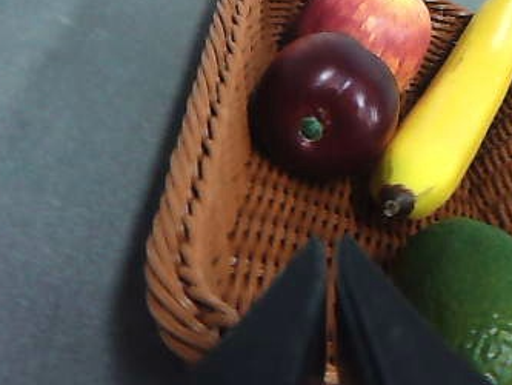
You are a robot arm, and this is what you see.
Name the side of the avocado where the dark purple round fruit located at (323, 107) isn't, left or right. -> right
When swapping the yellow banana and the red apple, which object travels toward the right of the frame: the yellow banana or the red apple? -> the red apple
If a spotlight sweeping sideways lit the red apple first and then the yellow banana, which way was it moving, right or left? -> right
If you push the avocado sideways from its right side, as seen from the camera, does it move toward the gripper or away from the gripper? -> toward the gripper
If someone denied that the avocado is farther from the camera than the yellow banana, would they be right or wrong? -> right
